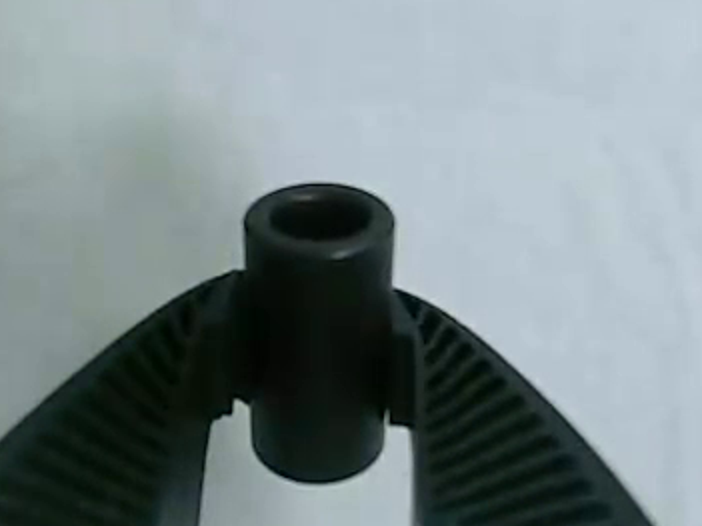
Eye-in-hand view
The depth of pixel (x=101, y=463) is 3.7 inches.
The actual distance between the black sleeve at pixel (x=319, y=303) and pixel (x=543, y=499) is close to 1.5 inches.
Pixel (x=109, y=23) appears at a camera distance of 6.5 inches.
